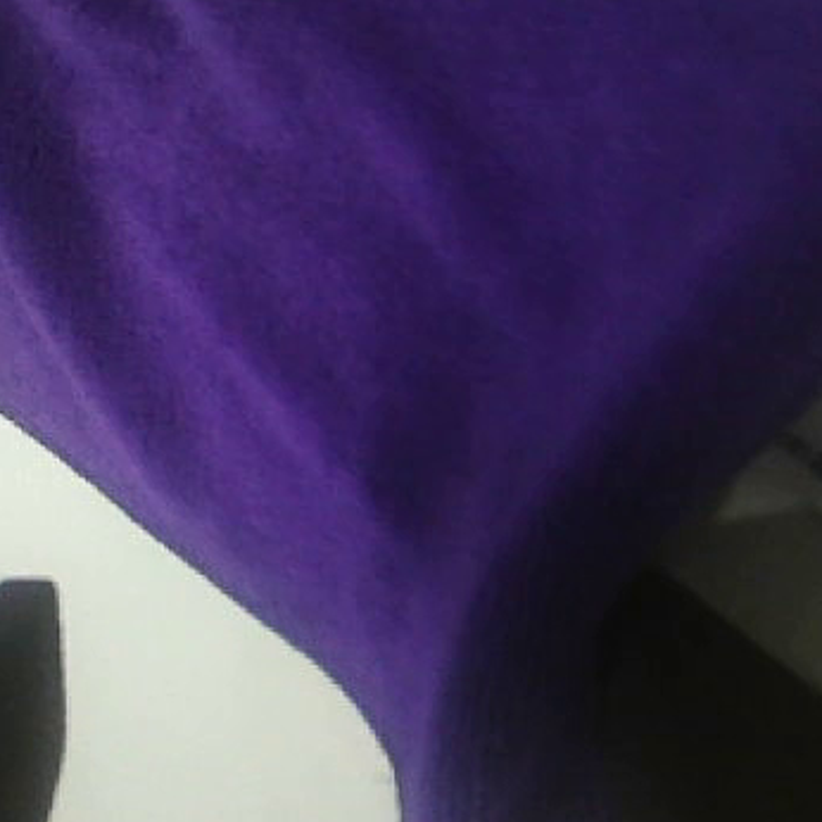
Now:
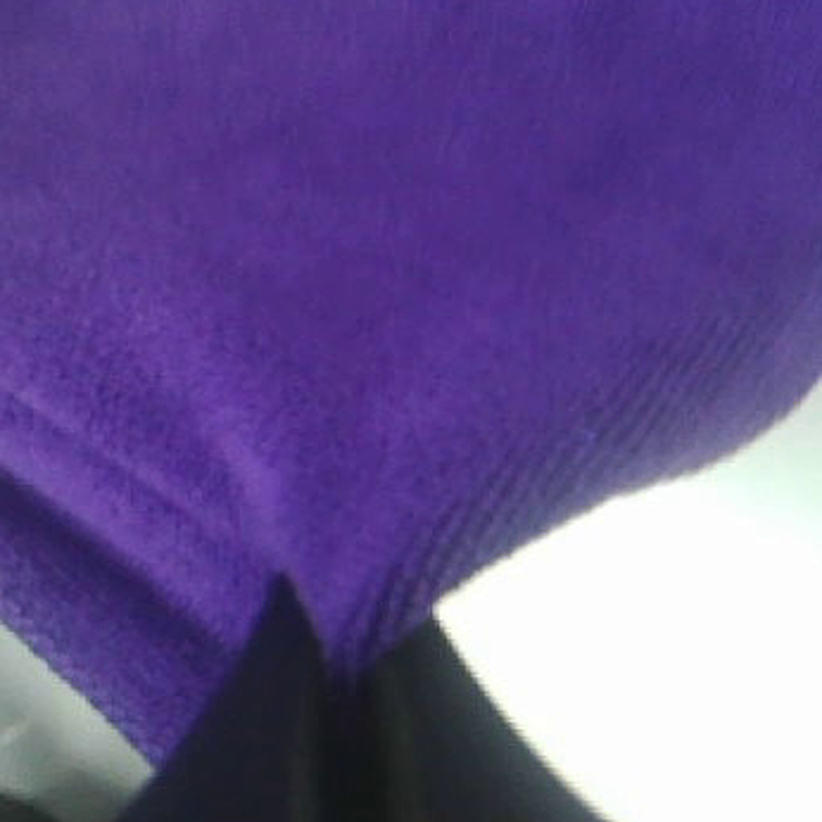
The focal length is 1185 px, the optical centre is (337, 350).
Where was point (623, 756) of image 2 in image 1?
out of view
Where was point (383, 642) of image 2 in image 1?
on the gripper
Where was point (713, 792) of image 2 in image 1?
out of view
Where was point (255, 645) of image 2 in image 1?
on the gripper
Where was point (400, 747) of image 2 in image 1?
on the gripper
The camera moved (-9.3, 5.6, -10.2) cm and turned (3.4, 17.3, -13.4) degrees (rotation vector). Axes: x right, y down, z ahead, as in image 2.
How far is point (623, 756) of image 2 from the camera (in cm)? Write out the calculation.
Match in image 1: out of view, so can't triangulate
Estimated depth ≈ 24.5 cm
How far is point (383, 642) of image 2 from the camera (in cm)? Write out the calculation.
Match in image 1: it moves with the camera, so can't triangulate
Estimated depth ≈ 9.9 cm
